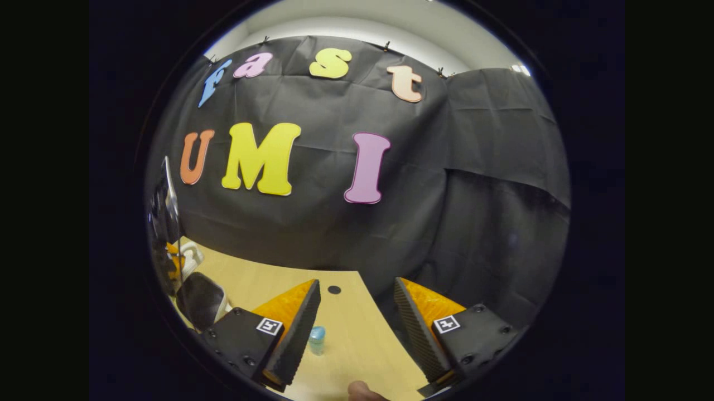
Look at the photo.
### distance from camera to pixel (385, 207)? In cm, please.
Estimated at 78.5 cm.

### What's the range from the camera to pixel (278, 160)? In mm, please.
Its depth is about 610 mm.

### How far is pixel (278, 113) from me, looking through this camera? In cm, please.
Roughly 56.9 cm from the viewpoint.

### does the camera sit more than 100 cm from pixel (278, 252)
no

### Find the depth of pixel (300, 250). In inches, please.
The depth is 29.3 in.

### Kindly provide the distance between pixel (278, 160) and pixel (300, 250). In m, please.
About 0.425 m.

